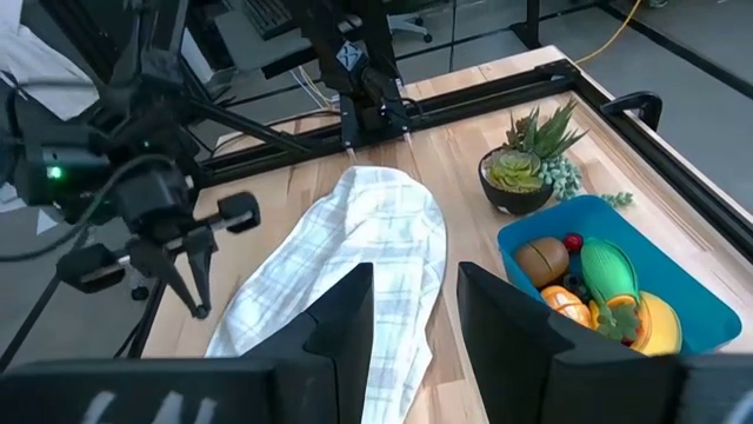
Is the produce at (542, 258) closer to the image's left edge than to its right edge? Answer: No
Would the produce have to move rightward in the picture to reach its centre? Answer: No
